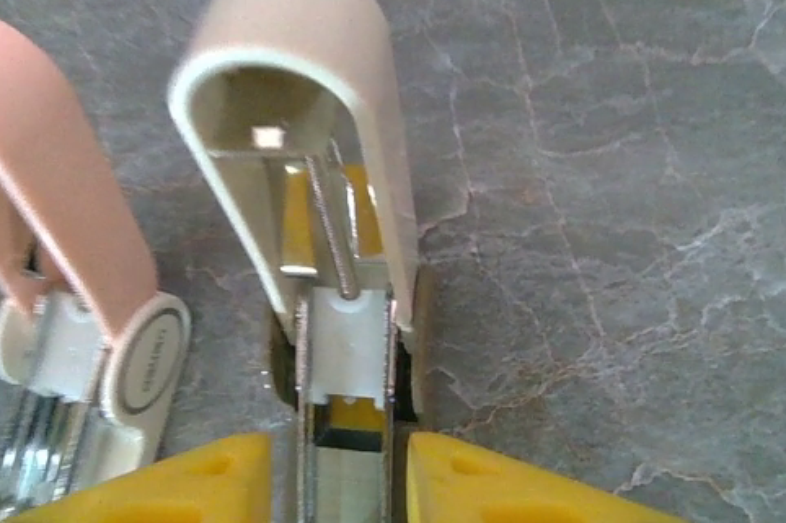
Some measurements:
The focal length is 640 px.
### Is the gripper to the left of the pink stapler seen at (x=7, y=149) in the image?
No

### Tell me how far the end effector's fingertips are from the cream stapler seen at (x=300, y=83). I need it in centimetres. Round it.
6cm

